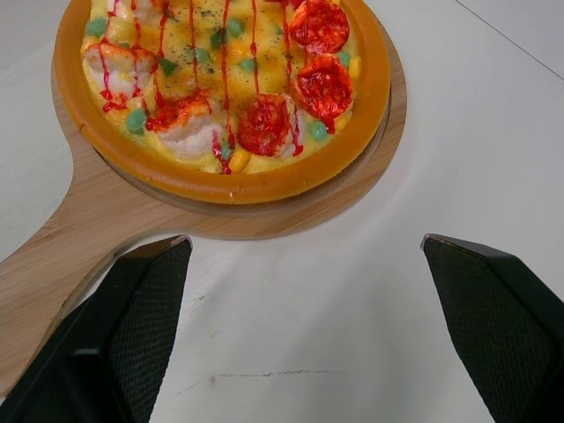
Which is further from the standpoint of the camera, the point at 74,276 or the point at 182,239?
the point at 74,276

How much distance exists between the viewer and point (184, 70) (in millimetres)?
167

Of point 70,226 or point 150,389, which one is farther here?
point 70,226

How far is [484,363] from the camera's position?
0.243 feet

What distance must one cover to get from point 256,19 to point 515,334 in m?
0.185

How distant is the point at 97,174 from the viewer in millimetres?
165

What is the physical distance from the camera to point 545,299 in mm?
64

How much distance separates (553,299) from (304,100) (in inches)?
5.15

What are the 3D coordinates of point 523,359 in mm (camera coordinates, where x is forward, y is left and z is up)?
(63, -45, -27)

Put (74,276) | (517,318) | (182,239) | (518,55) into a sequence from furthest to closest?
(518,55) > (74,276) > (182,239) > (517,318)

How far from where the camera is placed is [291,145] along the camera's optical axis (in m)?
0.156

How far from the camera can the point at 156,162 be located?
0.150m

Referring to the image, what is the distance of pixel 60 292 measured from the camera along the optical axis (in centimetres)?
14.5

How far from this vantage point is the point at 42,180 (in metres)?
0.179

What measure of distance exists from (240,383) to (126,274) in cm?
11.0

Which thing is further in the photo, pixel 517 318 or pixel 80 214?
pixel 80 214

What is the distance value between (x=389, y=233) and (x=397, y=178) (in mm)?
35

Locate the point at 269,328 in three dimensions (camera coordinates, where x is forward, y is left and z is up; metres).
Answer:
(0.167, 0.006, -0.056)

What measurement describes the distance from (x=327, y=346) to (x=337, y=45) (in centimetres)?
15.6

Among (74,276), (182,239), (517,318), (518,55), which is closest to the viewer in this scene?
(517,318)

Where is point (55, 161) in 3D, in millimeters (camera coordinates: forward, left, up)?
(183, 123, 28)

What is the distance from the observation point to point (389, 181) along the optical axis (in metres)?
0.201

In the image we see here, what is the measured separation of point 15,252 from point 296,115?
0.459 feet
